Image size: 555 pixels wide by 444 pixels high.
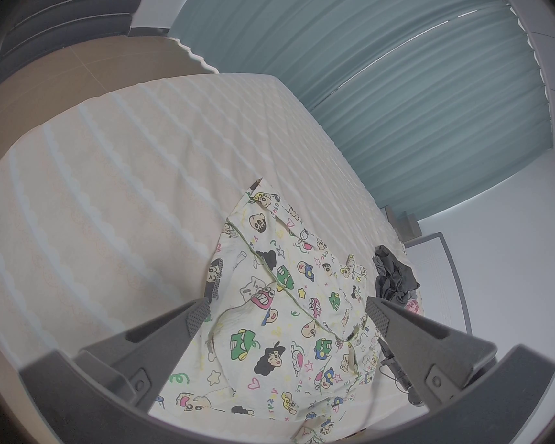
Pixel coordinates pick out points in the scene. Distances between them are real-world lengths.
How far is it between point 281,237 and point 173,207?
0.221 m

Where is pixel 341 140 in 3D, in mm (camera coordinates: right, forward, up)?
(551, 1305, 717)

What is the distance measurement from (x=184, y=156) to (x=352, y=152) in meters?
1.456

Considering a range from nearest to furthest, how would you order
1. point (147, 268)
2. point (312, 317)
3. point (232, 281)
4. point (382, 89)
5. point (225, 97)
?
1. point (147, 268)
2. point (232, 281)
3. point (312, 317)
4. point (225, 97)
5. point (382, 89)

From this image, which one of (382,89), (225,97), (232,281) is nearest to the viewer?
(232,281)

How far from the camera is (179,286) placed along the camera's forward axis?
0.196 metres

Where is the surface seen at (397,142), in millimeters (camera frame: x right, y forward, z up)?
(1027, 1138, 683)

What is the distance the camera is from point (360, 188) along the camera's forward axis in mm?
1037

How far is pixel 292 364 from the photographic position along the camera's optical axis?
0.247 metres

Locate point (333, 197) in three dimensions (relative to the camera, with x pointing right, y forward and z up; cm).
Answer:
(23.1, 65.9, 10.1)

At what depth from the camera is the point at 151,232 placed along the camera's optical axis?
0.198 metres

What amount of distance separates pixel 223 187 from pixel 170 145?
13.0cm

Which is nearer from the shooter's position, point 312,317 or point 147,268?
point 147,268

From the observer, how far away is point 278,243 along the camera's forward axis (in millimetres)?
351

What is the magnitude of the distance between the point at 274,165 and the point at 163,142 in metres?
0.284

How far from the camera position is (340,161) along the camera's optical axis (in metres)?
0.975

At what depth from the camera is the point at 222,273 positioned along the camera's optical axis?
0.237 meters

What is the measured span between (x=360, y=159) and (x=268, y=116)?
1148 mm

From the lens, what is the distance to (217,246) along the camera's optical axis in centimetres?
25.6

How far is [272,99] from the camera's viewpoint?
0.654 meters

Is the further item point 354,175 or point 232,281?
point 354,175

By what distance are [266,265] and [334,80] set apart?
55.81 inches

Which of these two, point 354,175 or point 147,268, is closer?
point 147,268
